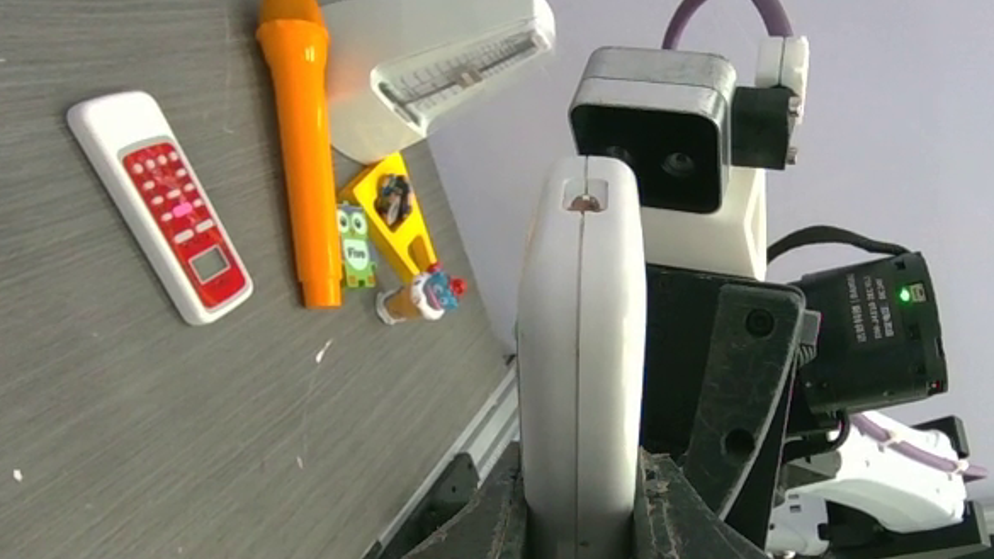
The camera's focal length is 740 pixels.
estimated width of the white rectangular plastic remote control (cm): 5
